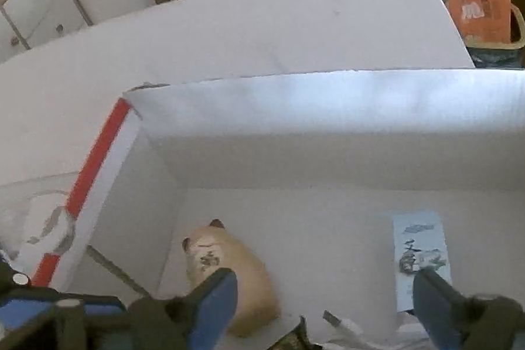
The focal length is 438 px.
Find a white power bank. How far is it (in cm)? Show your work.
Position in the image: (417, 253)
Endpoints: (395, 263), (448, 260)
Apparent size = sqrt((448 - 395)^2 + (263 - 260)^2) = 53 px
Physical size ≈ 3.0 cm
Distance from the camera = focal length * physical size / apparent size = 438 * 3.0 / 53 = 24.8 cm
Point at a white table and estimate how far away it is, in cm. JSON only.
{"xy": [278, 22], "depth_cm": 47.6}
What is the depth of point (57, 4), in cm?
108.1
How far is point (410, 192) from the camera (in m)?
0.307
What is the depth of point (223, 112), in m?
0.271
